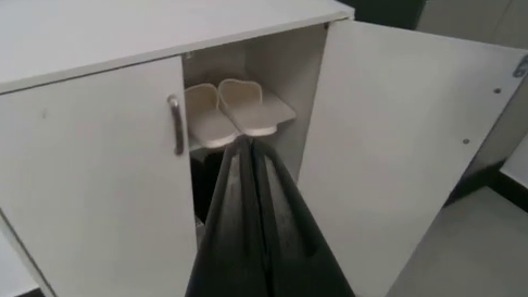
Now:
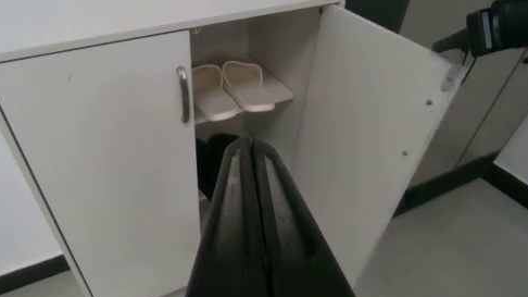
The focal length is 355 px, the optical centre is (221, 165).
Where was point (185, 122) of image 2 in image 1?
[178, 154]
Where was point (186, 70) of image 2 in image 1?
[178, 97]
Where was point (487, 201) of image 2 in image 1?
[494, 211]
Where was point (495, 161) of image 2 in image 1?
[502, 169]
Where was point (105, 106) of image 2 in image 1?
[88, 142]
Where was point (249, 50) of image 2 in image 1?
[246, 64]
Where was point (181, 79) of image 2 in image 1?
[173, 108]
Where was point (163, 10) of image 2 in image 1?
[151, 32]
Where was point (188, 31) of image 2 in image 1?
[180, 56]
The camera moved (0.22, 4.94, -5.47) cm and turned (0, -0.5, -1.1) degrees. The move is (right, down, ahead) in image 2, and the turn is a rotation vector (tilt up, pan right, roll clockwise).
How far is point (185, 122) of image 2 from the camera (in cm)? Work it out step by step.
Match in image 1: (178, 154)
Lens distortion: small
Without the rotation = (178, 154) rotated by (0, 0.5, 1.1) degrees = (181, 153)
Parallax in y = 153 - 122 = 31 px
Pixels from centre = 153 - 165 = -12 px
Depth = (focal length * move down - pixels from centre * move ahead) / parallax = (355 * 4.94 - (-12) * (-5.47)) / 31 = (1753.7 - 65.64) / 31 = 1688.06 / 31 = 54.5 cm
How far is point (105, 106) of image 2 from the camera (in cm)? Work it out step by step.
Match in image 1: (88, 142)
Lens distortion: small
Without the rotation = (88, 142) rotated by (0, 0.5, 1.1) degrees = (92, 140)
Parallax in y = 140 - 106 = 34 px
Pixels from centre = 140 - 165 = -25 px
Depth = (focal length * move down - pixels from centre * move ahead) / parallax = (355 * 4.94 - (-25) * (-5.47)) / 34 = (1753.7 - 136.75) / 34 = 1616.95 / 34 = 47.6 cm
